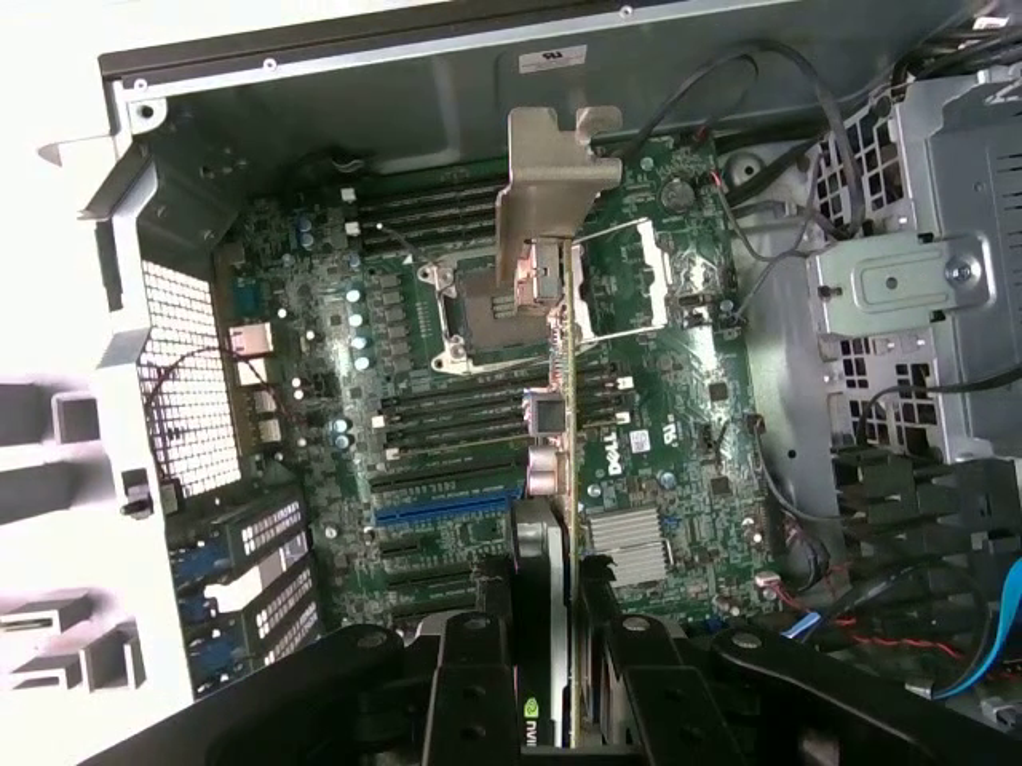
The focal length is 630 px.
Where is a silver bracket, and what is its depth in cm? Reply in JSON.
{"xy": [874, 286], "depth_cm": 31.1}
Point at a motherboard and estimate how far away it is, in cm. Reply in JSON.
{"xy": [403, 366], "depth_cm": 38.2}
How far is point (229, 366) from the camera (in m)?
0.352
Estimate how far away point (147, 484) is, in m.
0.239
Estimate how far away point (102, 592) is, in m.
0.403
